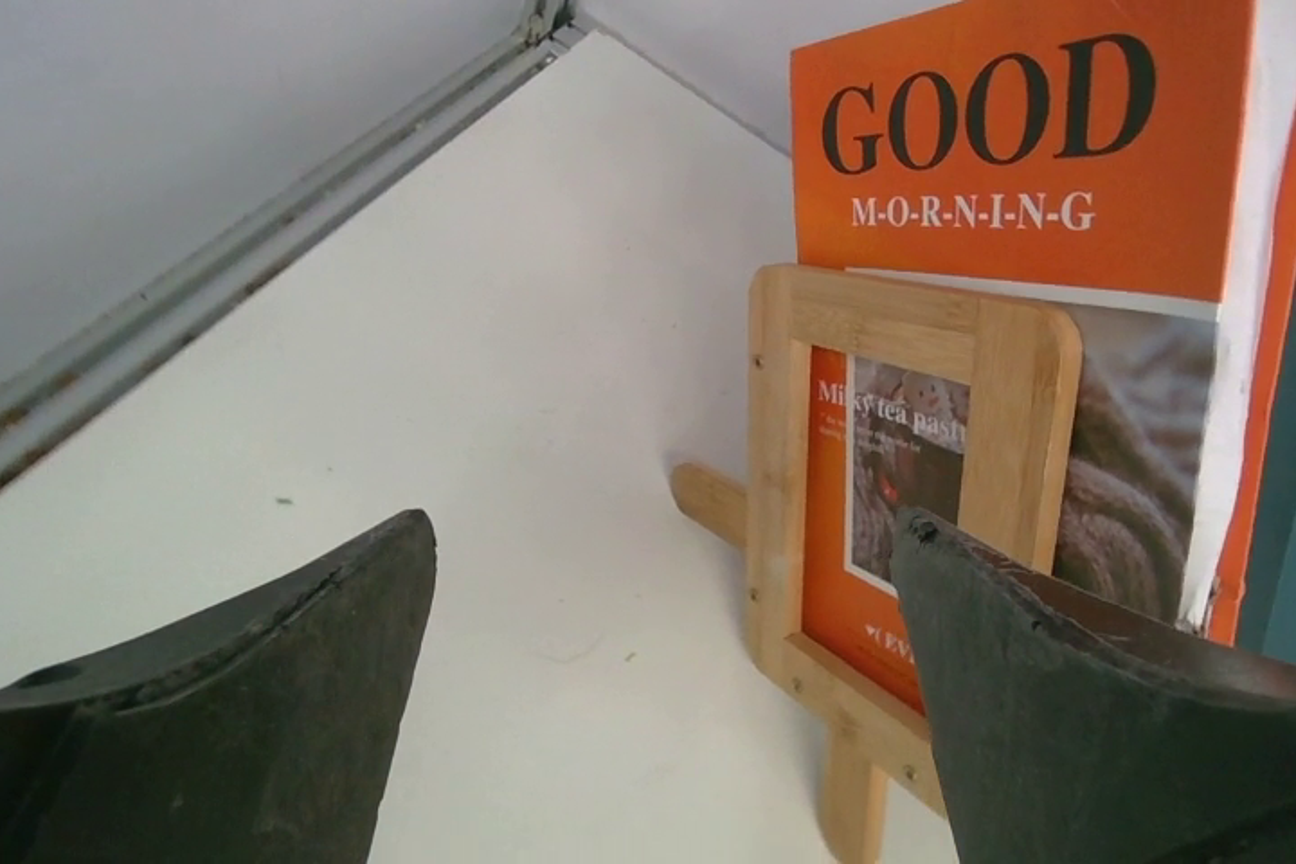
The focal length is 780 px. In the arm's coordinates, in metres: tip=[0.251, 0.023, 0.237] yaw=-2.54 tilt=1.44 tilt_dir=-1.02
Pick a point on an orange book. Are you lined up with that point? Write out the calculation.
Orange book: at (1055, 152)
Spot straight below the gripper: (471, 741)
Gap right in the image ≈ 0.106 m
Gap up in the image ≈ 0.120 m
Image right, in the arm's axes = (cos(yaw), sin(yaw)) = (cos(-2.54), sin(-2.54)) = (-0.824, -0.566)
Image up, in the arm's axes = (-sin(yaw), cos(yaw)) = (0.566, -0.824)
Move = gap right × image right + gap up × image up = 0.106 × (-0.824, -0.566) + 0.120 × (0.566, -0.824) = (-0.019, -0.159) m
New position = tip + move = (0.251, 0.023) + (-0.019, -0.159) = (0.232, -0.136) m
Length of the move = √((-0.019)² + (-0.159)²) = 0.160 m
Lined up (within 0.02 m)? 0.160 ≥ 0.02, so no
